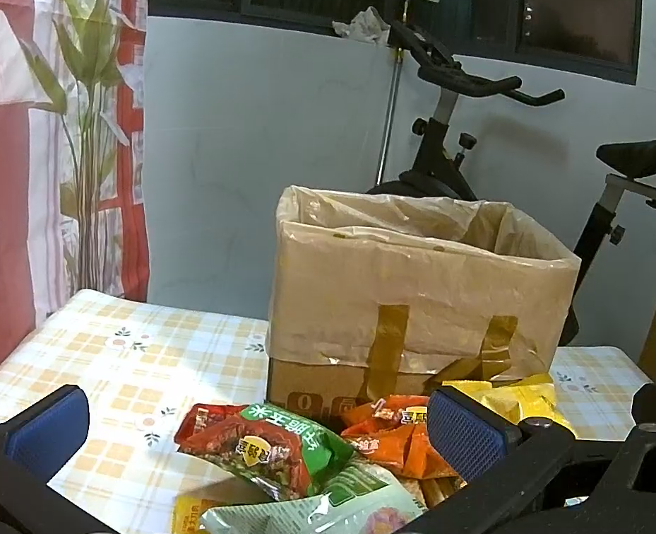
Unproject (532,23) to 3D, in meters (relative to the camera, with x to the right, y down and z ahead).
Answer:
(0.749, -0.845, 1.629)

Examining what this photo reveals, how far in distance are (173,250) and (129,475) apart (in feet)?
3.535

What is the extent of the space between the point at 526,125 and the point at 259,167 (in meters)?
0.885

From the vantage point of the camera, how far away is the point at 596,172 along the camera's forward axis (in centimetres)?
146.3

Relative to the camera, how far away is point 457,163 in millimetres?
1548

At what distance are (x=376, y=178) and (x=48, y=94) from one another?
4.835 feet

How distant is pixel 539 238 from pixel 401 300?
0.663 feet

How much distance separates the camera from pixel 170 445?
484 mm

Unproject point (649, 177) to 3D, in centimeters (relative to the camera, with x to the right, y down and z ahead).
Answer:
(87.8, -23.3, 121.5)

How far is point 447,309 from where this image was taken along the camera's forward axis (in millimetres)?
483

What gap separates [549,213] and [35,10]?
1.529 metres

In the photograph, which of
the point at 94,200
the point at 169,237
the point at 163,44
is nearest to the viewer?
the point at 94,200

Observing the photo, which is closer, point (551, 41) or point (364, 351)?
point (364, 351)

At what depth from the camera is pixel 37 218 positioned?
66.5 cm

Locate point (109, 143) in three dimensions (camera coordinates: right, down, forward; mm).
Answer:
(-374, -217, 841)

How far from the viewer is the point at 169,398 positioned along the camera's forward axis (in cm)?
55.7

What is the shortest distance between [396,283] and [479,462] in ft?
1.202

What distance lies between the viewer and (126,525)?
0.375m

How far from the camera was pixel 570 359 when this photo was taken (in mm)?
758

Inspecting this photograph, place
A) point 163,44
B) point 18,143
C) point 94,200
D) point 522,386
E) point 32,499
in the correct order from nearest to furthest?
1. point 32,499
2. point 522,386
3. point 18,143
4. point 94,200
5. point 163,44

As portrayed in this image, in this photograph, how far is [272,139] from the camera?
62.62 inches

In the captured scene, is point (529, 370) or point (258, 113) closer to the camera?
point (529, 370)

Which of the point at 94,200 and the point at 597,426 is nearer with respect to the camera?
the point at 597,426
